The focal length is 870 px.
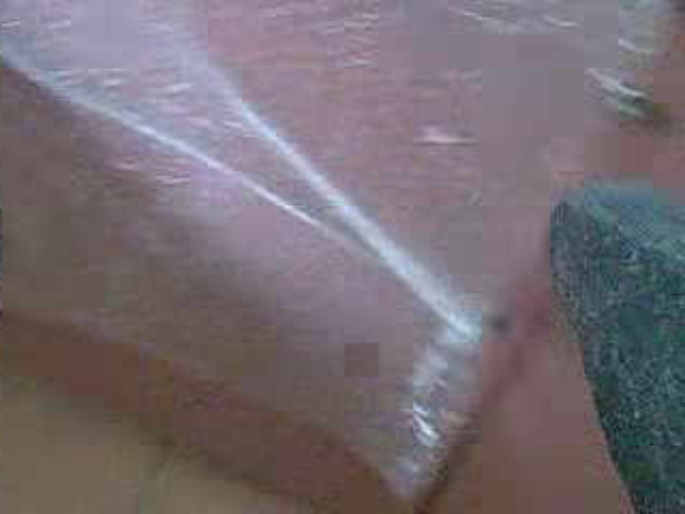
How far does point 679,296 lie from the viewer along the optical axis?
3.24 inches

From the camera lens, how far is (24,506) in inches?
34.01

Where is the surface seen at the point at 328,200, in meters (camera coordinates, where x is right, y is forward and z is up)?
(-0.009, 0.486, 0.033)

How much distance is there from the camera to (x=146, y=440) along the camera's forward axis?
0.92 m

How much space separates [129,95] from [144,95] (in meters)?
0.01

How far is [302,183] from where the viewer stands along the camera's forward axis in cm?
48.5

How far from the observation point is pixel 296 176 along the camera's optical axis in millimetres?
481

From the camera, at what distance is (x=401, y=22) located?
37.5cm

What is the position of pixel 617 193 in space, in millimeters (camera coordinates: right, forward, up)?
(30, 101, 7)

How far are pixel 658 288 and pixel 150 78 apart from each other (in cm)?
41.9

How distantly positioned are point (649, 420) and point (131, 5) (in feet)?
1.30

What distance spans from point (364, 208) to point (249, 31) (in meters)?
0.12

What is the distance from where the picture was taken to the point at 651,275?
0.283 ft

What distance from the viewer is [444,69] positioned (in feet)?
1.27

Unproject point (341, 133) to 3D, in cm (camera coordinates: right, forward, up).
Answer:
(-0.1, 44.2, 6.3)

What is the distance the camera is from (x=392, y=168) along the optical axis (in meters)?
0.45
